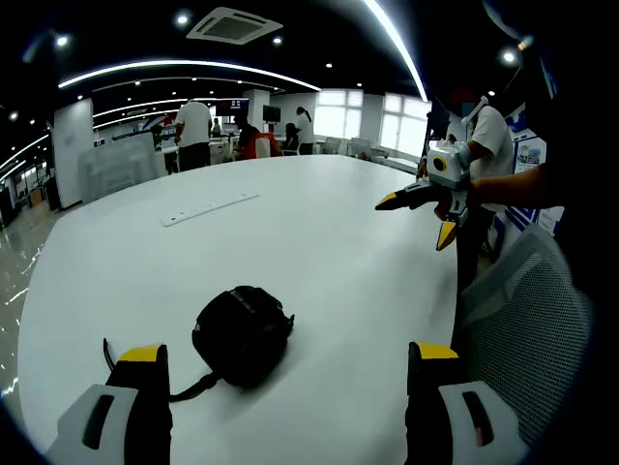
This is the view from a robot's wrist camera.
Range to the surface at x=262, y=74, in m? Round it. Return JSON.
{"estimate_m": 4.4}
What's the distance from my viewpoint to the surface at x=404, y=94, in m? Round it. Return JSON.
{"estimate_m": 4.1}
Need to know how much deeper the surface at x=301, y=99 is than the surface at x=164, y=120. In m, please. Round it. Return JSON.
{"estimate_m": 1.8}
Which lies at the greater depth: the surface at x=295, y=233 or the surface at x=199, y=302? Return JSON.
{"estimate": "surface at x=295, y=233"}
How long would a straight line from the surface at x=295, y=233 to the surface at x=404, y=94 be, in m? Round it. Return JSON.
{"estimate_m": 6.4}
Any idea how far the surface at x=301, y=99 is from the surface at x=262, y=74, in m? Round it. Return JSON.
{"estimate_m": 2.0}
